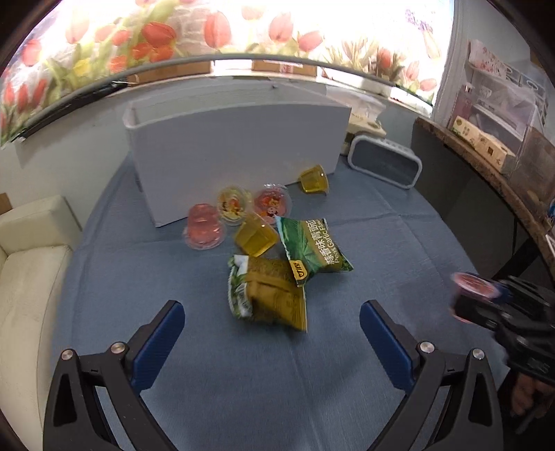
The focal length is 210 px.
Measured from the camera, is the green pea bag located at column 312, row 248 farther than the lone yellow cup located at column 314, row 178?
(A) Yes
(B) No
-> B
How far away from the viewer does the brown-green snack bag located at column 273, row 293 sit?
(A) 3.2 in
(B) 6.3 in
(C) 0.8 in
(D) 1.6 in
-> B
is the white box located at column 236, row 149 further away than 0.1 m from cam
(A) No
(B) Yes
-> B
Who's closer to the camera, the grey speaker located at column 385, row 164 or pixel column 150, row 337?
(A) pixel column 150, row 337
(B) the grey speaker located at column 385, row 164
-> A
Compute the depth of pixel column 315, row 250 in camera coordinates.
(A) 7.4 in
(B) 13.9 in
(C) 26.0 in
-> A
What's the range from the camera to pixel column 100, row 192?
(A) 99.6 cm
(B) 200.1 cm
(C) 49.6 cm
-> C
